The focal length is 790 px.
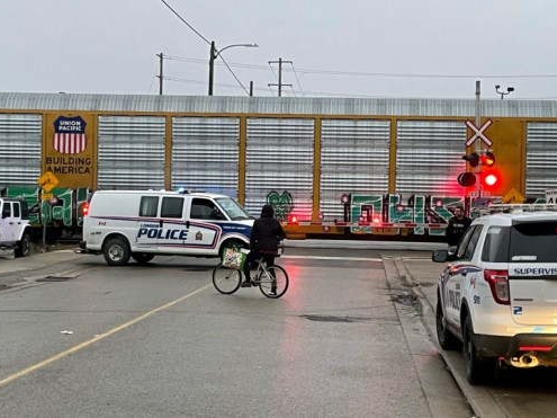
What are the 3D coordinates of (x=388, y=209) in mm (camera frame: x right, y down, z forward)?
(3866, 0, 27699)

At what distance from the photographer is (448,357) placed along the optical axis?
370 inches

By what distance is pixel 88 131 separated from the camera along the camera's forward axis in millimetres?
28677

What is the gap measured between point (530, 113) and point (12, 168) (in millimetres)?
18733

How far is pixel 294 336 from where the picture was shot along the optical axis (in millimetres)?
10675

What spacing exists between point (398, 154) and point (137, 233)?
414 inches

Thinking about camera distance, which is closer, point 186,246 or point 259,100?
point 186,246

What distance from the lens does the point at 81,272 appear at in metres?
20.7

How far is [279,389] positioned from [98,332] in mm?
3897

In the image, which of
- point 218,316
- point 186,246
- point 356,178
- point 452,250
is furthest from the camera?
point 356,178

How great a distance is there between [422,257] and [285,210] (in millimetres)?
5070

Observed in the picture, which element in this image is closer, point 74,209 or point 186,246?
point 186,246

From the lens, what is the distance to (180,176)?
93.2 ft

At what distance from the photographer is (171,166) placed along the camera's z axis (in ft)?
93.1

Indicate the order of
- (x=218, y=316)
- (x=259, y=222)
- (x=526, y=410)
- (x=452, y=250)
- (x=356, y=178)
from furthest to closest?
1. (x=356, y=178)
2. (x=259, y=222)
3. (x=218, y=316)
4. (x=452, y=250)
5. (x=526, y=410)

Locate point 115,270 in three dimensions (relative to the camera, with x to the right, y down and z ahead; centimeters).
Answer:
(-430, 163, 2072)

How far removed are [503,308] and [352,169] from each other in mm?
21055

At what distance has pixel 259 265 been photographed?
1506 cm

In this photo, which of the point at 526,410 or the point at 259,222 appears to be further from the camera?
the point at 259,222

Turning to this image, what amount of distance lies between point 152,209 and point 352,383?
14510mm

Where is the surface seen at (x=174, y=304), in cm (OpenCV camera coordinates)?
(-180, 167, 1372)

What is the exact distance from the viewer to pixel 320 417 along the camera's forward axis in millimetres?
6516

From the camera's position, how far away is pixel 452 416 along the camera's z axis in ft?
22.2
